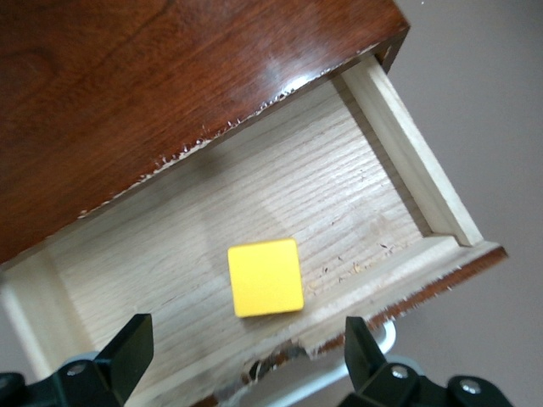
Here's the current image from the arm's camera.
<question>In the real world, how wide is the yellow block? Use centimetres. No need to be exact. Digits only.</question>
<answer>5</answer>
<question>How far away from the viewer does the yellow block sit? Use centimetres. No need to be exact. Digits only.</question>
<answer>23</answer>
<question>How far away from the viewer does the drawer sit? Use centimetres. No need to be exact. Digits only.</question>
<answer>28</answer>
